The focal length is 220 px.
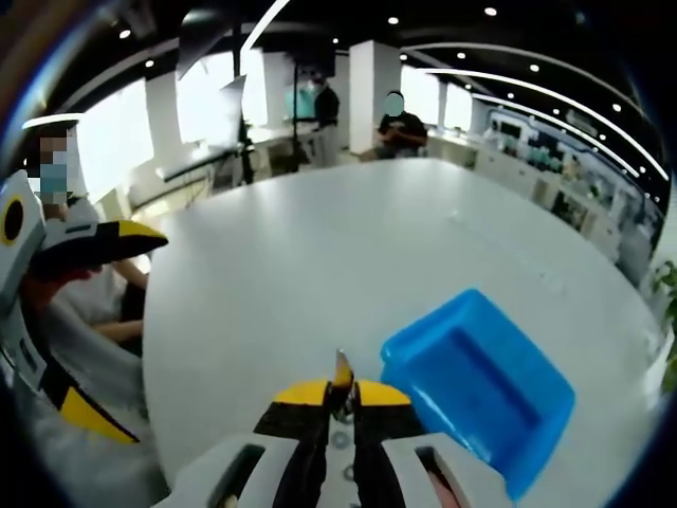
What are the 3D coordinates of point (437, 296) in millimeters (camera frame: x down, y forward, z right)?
(34, 266, 122)

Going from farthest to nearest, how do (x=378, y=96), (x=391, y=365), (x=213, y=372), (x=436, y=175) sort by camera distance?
(x=378, y=96), (x=436, y=175), (x=213, y=372), (x=391, y=365)

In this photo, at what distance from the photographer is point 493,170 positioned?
72.73 inches

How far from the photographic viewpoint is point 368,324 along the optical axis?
0.778ft

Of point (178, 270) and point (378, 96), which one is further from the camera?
point (378, 96)

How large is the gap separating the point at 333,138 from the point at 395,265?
2.31m

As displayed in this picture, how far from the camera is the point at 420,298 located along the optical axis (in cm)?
26.5

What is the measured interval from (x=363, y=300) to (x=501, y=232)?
0.38m

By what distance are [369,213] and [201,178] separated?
4.06 m

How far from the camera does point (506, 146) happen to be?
300.4cm

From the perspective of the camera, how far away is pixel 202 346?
0.21 metres

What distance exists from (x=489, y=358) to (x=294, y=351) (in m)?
0.20

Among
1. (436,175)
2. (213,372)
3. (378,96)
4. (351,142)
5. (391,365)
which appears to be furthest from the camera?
(351,142)

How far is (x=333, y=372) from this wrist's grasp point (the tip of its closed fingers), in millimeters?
78

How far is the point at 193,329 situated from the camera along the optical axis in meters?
0.22

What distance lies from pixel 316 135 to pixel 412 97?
315.8cm

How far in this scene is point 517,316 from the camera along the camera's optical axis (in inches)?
9.15

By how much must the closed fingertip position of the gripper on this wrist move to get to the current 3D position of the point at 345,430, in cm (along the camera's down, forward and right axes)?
(7.0, 2.6, 0.0)

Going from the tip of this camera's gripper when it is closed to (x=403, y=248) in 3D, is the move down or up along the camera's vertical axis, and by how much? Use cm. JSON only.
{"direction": "up", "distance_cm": 9.6}

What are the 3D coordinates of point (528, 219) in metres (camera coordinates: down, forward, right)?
(-0.147, 0.474, 0.546)

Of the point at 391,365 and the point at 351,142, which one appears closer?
the point at 391,365

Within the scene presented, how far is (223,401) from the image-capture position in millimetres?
162

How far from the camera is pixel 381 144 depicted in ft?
6.11

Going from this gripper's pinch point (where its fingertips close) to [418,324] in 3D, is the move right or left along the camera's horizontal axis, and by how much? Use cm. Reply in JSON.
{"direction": "right", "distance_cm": 5.9}

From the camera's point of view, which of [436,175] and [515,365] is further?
[436,175]

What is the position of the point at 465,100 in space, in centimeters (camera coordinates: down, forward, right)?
(-394.8, 348.2, 290.1)

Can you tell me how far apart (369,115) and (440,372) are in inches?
157.34
